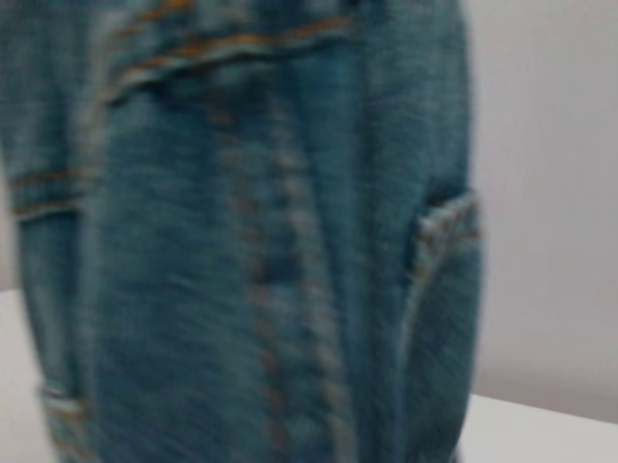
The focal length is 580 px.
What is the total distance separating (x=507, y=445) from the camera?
0.314 m

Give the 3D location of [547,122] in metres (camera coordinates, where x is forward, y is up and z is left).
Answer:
(0.306, 0.058, -0.121)

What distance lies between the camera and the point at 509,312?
1.157 feet

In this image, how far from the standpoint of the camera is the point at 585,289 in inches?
12.79

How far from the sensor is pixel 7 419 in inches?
15.58

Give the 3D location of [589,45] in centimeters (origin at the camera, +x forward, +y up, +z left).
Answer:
(28.5, 9.0, -13.2)

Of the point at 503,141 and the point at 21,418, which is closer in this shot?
the point at 503,141

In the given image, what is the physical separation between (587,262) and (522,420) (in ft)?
0.316

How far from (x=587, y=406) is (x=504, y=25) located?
222 millimetres

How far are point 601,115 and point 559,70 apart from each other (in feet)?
0.099

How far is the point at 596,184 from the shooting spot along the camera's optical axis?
305 millimetres

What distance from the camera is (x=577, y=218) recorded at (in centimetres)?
31.5

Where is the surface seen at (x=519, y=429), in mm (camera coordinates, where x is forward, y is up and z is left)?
(327, -109, -113)

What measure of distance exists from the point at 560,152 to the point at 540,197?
0.026 metres

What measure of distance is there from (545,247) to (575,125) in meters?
0.069

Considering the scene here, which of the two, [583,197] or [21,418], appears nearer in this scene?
[583,197]

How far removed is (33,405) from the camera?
41.4 centimetres

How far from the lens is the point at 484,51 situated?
30.8 cm

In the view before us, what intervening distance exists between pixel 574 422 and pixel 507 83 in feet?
0.625

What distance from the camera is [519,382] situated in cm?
36.5
